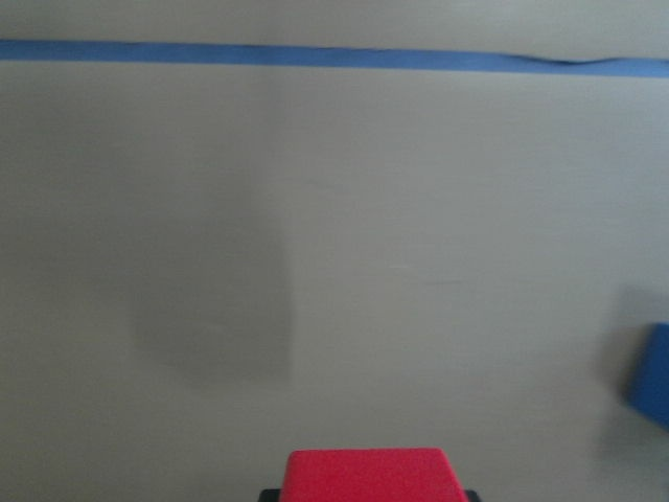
- estimated depth of the point at (x=132, y=480) (metres): 0.248
- camera distance the point at (x=500, y=370) minus the point at (x=360, y=480) (metres): 0.124
- camera depth of the point at (x=616, y=87) (metres): 0.257
- depth reading for the point at (x=518, y=388) (metres): 0.261
- 3D distance between the point at (x=132, y=480) and the point at (x=518, y=388) (metres): 0.207
- depth to the point at (x=523, y=19) (metres): 0.251
- distance camera to the point at (x=131, y=321) (metres): 0.243
